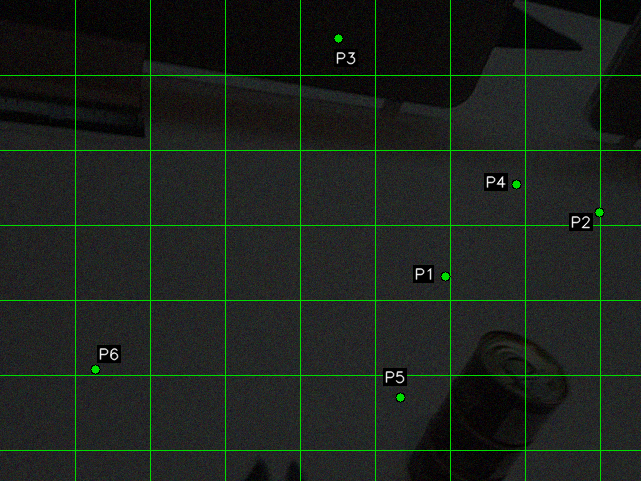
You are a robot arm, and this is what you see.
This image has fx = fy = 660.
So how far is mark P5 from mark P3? Around 444 millimetres
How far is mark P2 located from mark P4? Around 106 millimetres
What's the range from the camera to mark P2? Around 787 millimetres
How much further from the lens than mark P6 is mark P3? Around 328 millimetres
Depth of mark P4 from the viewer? Around 786 millimetres
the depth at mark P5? Around 470 millimetres
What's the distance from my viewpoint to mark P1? Around 600 millimetres
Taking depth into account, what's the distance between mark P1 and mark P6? Around 314 millimetres
